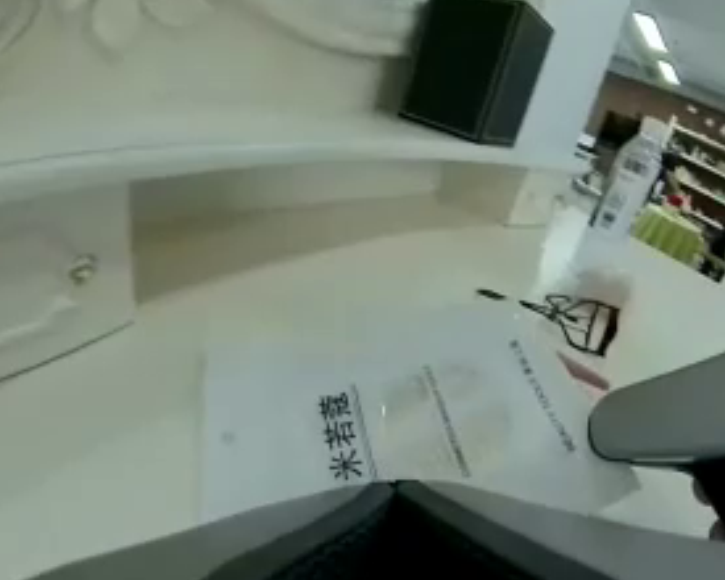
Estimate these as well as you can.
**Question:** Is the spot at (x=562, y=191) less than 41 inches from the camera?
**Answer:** yes

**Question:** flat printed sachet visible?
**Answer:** yes

